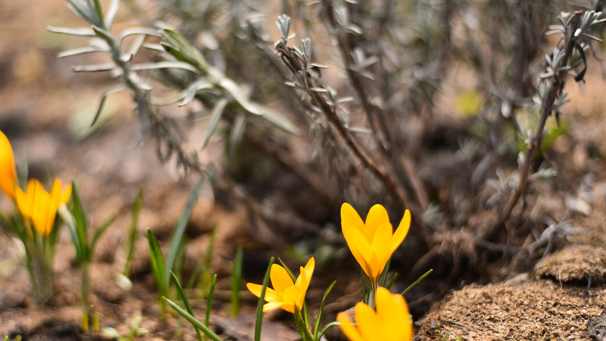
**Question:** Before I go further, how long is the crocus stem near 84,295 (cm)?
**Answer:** 4.1 centimeters.

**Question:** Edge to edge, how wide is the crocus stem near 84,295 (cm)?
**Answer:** 0.5 centimeters.

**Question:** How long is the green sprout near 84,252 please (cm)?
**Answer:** 8.6 centimeters.

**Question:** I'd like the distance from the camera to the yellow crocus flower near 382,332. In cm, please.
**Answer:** 22.3 centimeters.

